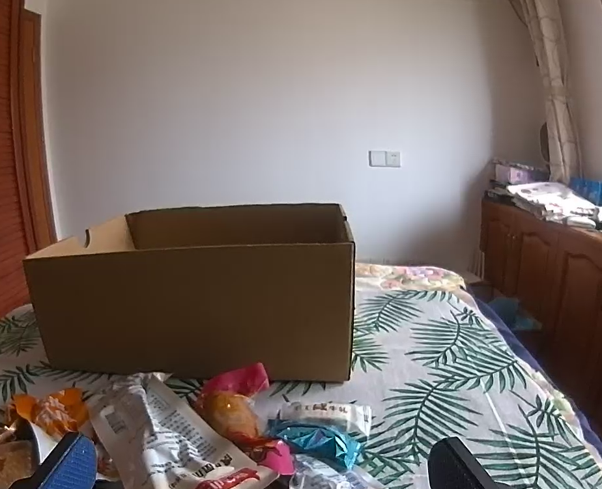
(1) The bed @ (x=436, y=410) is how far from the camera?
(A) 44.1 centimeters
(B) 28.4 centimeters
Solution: (B) 28.4 centimeters
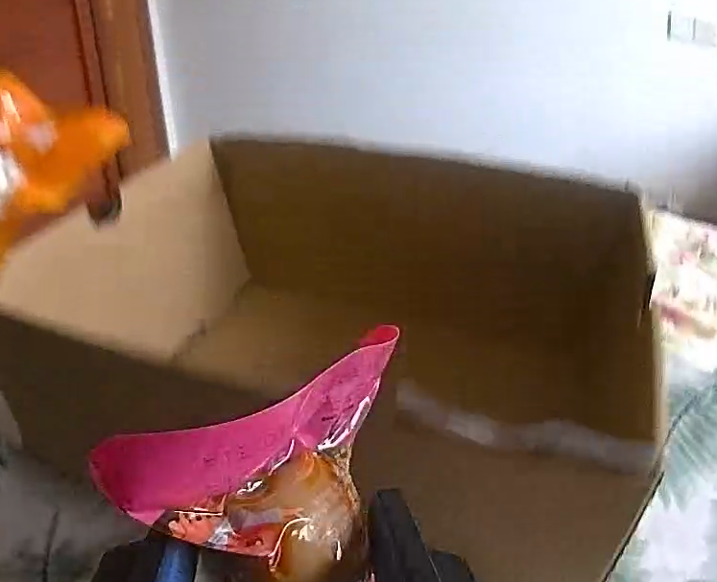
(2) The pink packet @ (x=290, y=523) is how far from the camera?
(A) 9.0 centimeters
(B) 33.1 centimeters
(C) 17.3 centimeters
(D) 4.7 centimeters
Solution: (A) 9.0 centimeters
